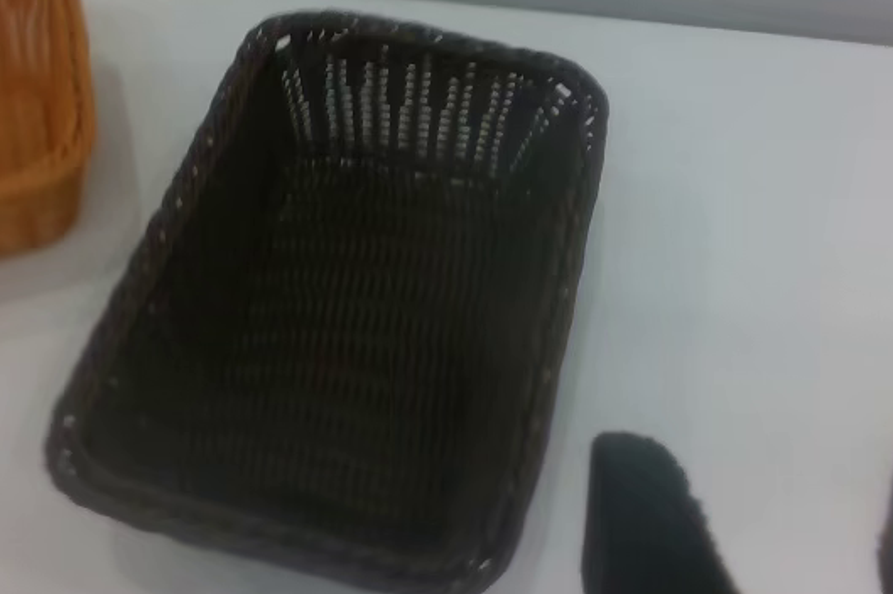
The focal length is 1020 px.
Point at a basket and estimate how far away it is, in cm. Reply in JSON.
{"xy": [314, 380], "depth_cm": 54.1}
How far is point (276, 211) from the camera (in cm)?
60.7
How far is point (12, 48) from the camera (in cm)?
66.7
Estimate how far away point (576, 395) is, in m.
0.539
